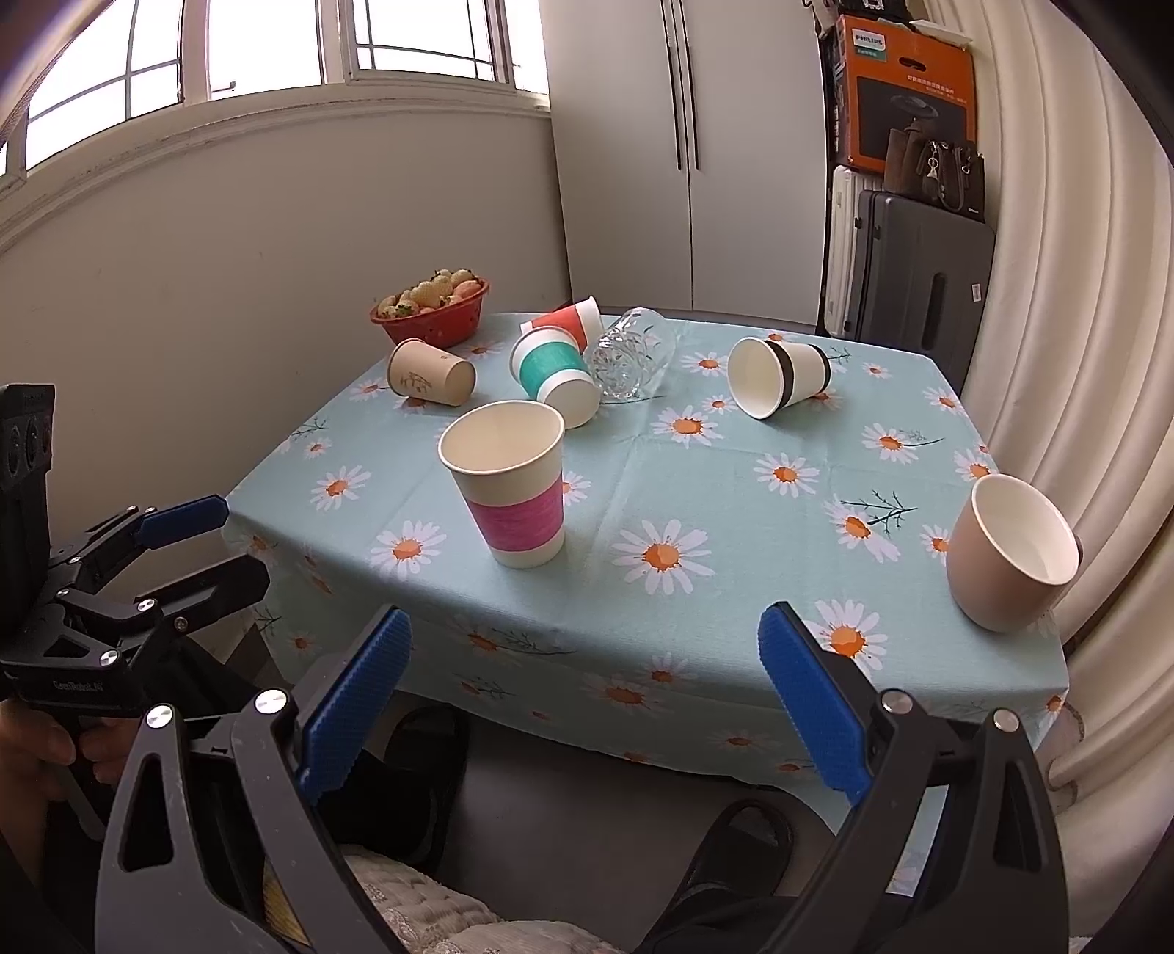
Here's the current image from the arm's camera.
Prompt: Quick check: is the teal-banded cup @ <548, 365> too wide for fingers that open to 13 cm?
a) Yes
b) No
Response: b) No

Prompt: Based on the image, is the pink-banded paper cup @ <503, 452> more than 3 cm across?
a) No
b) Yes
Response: b) Yes

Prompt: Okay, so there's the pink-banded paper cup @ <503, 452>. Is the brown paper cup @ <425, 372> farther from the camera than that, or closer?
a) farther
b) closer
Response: a) farther

